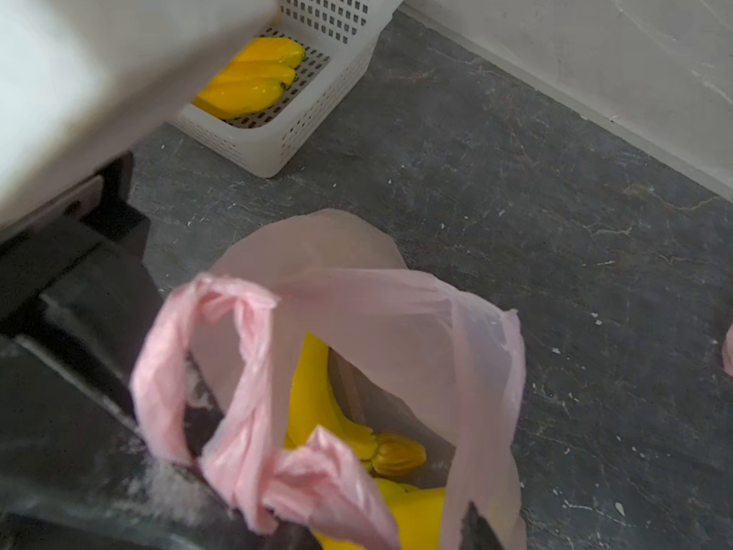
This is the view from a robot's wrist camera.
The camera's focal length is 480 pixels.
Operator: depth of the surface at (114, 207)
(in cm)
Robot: 13.2 cm
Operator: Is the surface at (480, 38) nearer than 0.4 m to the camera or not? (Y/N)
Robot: N
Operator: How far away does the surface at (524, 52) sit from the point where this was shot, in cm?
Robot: 58.3 cm
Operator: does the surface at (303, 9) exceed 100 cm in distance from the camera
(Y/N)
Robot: N
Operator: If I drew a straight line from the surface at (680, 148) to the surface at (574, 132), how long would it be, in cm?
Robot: 12.3 cm
